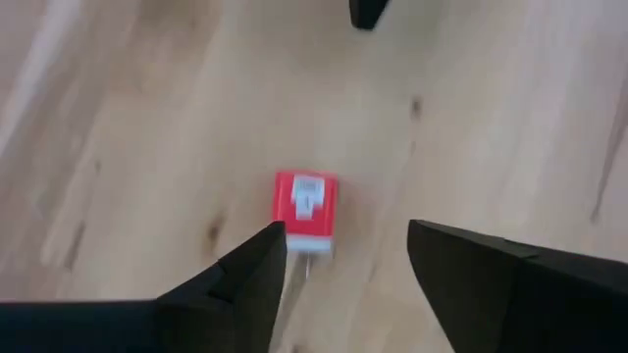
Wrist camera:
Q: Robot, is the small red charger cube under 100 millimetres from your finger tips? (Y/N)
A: Y
